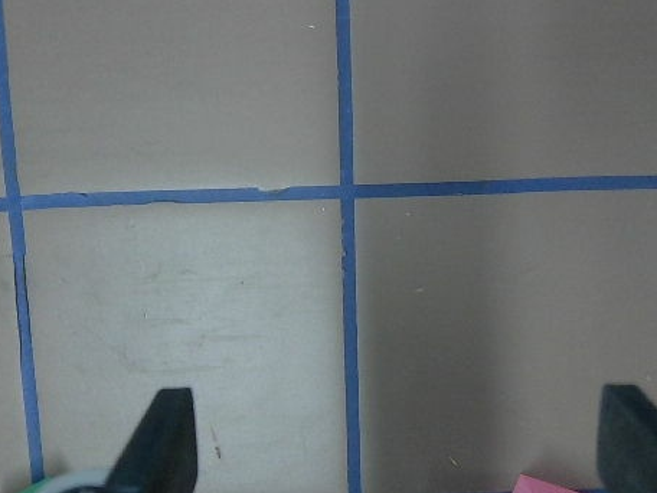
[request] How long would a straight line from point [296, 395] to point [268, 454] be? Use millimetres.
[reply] 51 mm.
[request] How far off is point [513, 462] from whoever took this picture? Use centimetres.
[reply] 50.8 cm.
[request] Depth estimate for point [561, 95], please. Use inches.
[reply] 18.4 in.
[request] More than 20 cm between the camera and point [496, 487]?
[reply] Yes.
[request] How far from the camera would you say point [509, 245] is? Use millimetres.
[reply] 485 mm.
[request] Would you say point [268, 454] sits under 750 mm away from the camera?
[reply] Yes.
